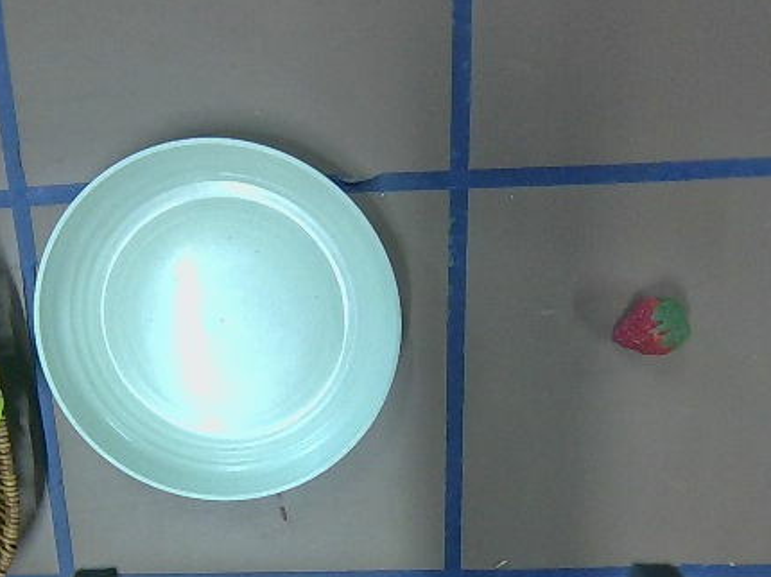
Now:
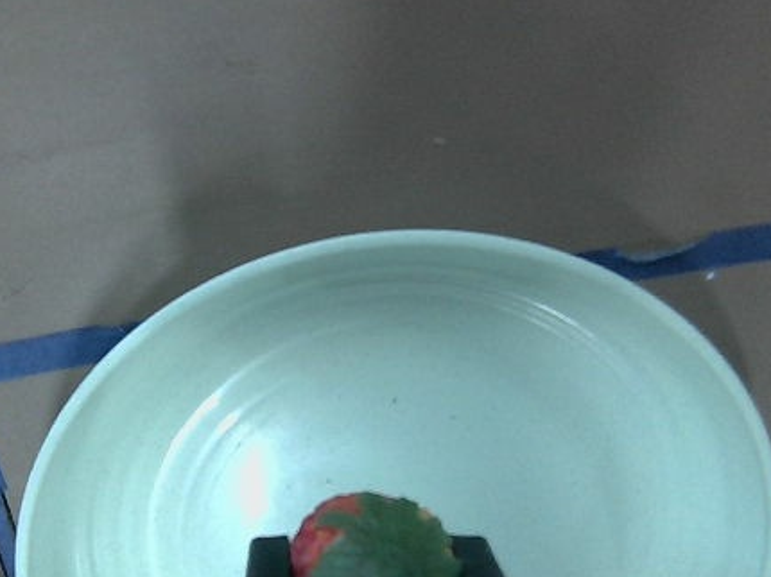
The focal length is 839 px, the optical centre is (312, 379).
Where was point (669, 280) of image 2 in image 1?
[362, 194]
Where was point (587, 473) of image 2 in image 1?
[322, 290]
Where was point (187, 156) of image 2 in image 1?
[145, 107]
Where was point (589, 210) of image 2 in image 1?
[325, 155]
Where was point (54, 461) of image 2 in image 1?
[63, 233]
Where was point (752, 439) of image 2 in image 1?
[388, 267]
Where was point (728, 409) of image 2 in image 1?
[377, 250]
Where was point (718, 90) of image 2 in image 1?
[382, 106]
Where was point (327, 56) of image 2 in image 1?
[210, 70]
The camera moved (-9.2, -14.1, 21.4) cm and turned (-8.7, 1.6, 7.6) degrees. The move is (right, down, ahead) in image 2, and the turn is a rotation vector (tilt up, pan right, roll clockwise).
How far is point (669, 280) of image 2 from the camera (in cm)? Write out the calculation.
Match in image 1: (362, 194)
Lens distortion: small
Corrected for the turn = (362, 194) rotated by (8.7, -1.6, -7.6) degrees = (306, 52)
Parallax in x = 306 − 669 = -363 px
Pixels from centre = 306 − 312 = -6 px
Depth = (focal length × move right − pixels from centre × move ahead) / parallax = (839 × (-9.2) − (-6) × 21.4) / (-363) = (-7718.8 − (-128.4)) / (-363) = -7590.4 / (-363) = 20.9 cm
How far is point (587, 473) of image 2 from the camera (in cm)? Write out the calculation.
Match in image 1: (322, 290)
Lens distortion: small
Corrected for the turn = (322, 290) rotated by (8.7, -1.6, -7.6) degrees = (278, 159)
Parallax in y = 159 − 473 = -314 px
Pixels from centre = 159 − 379 = -220 px
Depth = (focal length × move down − pixels from centre × move ahead) / parallax = (839 × (-14.1) − (-220) × 21.4) / (-314) = (-11829.9 − (-4708)) / (-314) = -7121.9 / (-314) = 22.7 cm
